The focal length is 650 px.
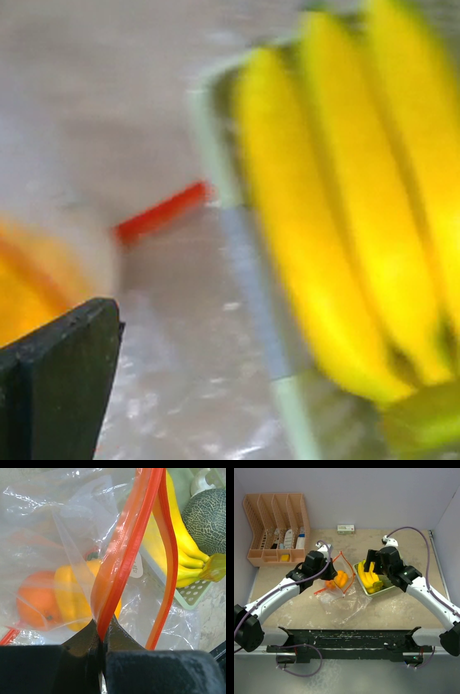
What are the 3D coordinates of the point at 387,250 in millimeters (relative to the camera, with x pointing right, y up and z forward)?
(65, -9, 261)

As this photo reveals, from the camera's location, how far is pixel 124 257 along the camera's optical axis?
16.26 inches

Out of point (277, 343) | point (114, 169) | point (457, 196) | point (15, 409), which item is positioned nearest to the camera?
point (15, 409)

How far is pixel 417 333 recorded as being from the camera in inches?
10.10

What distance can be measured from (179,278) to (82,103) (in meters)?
0.132

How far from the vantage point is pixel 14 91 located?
0.453 metres

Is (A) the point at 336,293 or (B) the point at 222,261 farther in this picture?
(B) the point at 222,261

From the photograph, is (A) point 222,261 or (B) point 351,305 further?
(A) point 222,261

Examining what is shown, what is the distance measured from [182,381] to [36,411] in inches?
11.38

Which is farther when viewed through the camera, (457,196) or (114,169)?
(114,169)

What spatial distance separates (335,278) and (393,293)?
0.025 metres

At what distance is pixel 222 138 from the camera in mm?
298

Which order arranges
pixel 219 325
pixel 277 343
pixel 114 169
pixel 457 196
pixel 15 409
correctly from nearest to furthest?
pixel 15 409 < pixel 457 196 < pixel 277 343 < pixel 219 325 < pixel 114 169

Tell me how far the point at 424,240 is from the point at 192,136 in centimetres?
18.2

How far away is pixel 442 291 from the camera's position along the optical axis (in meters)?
0.260

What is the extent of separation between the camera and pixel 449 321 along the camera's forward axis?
0.258 meters

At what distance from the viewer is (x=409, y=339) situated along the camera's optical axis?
257 millimetres

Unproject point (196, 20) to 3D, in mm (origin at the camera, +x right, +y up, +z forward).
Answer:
(-20, 128, 405)

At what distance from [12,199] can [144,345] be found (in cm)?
13.5

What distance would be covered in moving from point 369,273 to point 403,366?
41 mm

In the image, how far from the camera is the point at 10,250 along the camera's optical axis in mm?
338

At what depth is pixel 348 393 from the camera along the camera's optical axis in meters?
0.294

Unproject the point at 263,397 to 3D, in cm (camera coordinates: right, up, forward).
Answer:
(2.0, -9.7, 37.2)
